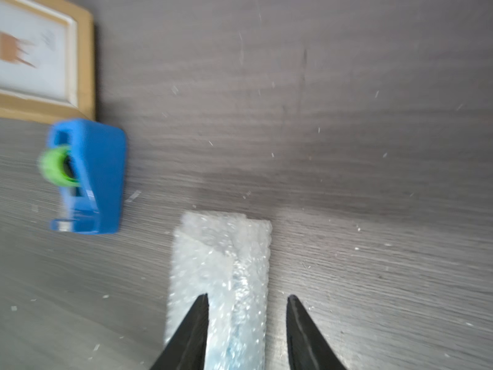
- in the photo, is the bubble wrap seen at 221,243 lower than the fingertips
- no
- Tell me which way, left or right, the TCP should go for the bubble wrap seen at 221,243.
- left
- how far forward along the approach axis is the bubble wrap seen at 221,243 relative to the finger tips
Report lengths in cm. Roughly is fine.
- 6 centimetres
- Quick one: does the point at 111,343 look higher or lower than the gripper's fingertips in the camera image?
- lower
